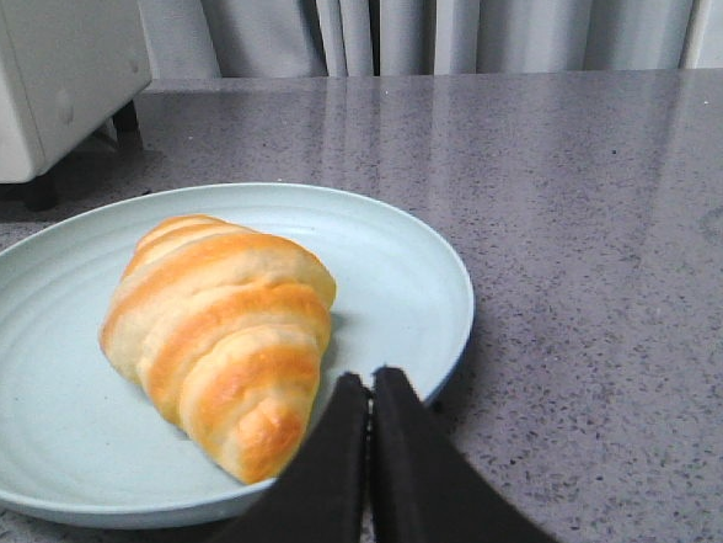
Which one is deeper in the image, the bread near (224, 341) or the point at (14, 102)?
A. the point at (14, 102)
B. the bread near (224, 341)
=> A. the point at (14, 102)
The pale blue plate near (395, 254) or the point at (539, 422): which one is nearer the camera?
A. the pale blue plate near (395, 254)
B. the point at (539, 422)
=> B. the point at (539, 422)
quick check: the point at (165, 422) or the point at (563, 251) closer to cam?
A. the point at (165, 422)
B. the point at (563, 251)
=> A. the point at (165, 422)
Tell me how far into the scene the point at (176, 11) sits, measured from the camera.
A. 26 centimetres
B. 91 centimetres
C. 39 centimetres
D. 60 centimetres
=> D. 60 centimetres
